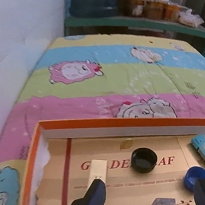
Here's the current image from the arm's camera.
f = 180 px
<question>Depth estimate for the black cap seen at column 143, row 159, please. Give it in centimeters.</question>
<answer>19.4 centimeters</answer>
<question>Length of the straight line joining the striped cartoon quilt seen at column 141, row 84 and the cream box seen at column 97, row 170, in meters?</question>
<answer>0.214 meters</answer>
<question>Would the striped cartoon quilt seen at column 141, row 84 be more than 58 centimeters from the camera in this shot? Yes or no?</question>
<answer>no</answer>
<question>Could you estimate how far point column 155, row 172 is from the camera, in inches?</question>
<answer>7.2 inches</answer>
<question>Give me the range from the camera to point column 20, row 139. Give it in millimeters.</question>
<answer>232 millimeters</answer>
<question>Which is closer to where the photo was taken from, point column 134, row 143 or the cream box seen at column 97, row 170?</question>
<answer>the cream box seen at column 97, row 170</answer>
